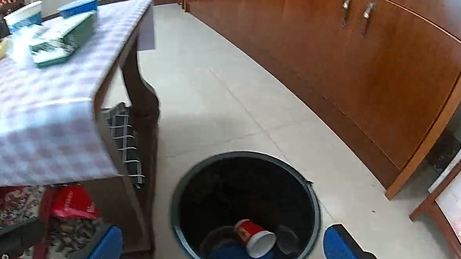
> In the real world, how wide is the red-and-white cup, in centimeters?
Somewhere near 6.1 cm.
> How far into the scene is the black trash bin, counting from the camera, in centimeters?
50.2 cm or so.
